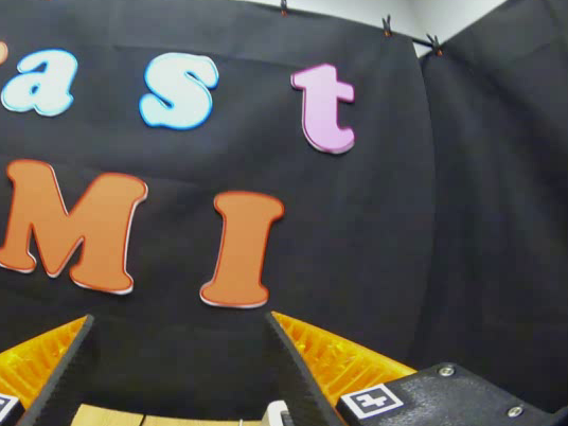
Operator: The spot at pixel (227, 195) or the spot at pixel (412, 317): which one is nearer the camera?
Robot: The spot at pixel (227, 195).
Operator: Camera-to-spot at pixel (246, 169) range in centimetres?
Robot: 78.0 cm.
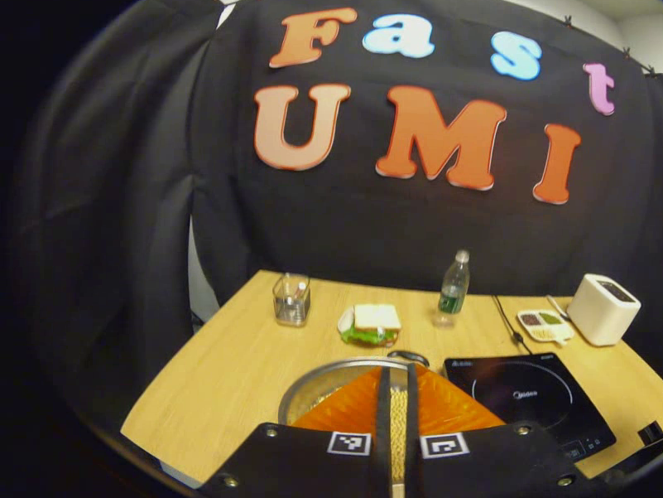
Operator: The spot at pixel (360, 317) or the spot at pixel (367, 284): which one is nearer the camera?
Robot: The spot at pixel (360, 317).
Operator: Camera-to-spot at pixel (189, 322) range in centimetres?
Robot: 82.9 cm.
